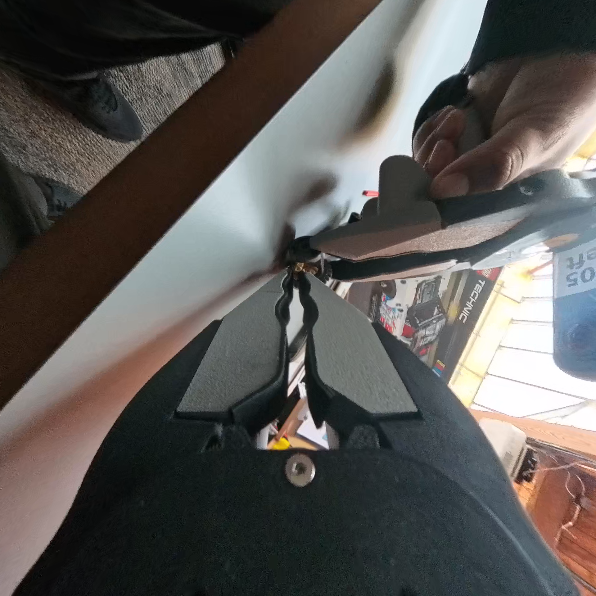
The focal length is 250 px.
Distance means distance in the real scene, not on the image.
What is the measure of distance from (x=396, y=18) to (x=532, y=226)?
0.116 meters

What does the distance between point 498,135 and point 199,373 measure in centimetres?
17.2

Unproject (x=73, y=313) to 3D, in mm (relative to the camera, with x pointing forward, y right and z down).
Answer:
(64, -57, 4)

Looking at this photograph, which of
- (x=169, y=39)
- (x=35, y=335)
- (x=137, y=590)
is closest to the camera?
(x=137, y=590)

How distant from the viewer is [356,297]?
557 mm

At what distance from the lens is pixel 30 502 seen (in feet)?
0.269

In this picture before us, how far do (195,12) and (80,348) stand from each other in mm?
298

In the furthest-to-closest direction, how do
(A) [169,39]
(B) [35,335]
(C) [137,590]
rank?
(A) [169,39] → (B) [35,335] → (C) [137,590]

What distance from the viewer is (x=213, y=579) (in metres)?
0.037

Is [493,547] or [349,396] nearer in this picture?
[493,547]

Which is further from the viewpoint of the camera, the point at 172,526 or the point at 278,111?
the point at 278,111

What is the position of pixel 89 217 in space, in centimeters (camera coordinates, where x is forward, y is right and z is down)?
(7.1, -5.9, -2.3)

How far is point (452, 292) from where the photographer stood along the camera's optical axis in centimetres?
55.4

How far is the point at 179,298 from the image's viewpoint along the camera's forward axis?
90 millimetres

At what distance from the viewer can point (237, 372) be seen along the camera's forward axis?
0.245ft

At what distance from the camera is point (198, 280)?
0.306 ft

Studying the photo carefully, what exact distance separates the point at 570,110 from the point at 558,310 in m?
0.109

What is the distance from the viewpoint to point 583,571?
214.0 centimetres

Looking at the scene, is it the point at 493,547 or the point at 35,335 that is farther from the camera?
the point at 35,335

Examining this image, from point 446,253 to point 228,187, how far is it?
0.141 meters

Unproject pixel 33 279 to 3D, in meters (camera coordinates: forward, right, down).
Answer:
(0.066, -0.070, -0.005)

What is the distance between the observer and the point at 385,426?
62 millimetres

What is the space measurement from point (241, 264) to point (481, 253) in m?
0.150
